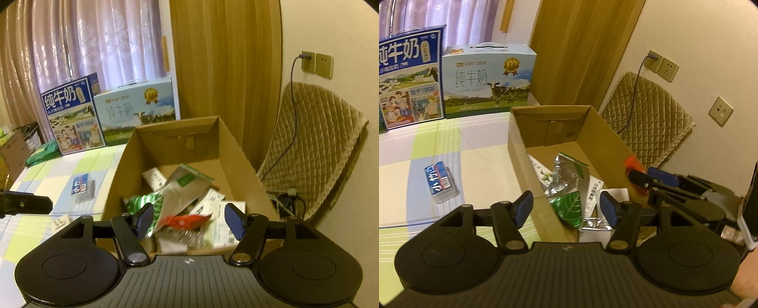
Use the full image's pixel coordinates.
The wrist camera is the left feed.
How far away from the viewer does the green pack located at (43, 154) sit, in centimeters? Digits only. 56.5
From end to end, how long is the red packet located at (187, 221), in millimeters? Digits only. 65
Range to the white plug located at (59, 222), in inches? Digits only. 12.1
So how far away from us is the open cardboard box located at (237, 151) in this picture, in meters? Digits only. 0.312
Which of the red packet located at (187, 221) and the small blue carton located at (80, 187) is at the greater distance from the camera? small blue carton
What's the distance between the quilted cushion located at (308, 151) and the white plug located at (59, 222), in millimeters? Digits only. 798
